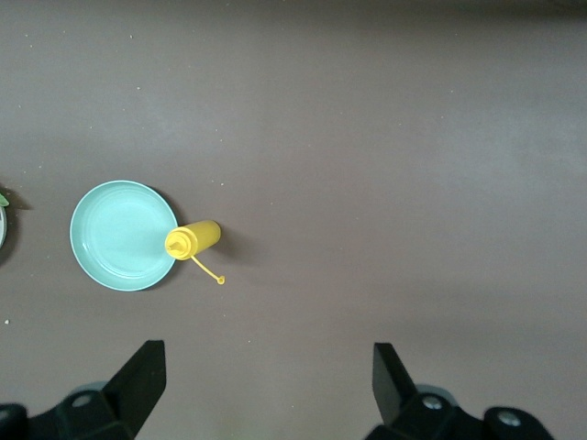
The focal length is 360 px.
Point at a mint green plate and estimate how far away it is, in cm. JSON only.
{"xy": [123, 220], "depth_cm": 64.2}
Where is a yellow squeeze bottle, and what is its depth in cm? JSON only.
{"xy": [186, 240], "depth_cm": 49.2}
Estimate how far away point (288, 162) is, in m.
0.624
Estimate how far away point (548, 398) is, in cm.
64.3
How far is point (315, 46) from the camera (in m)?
0.604
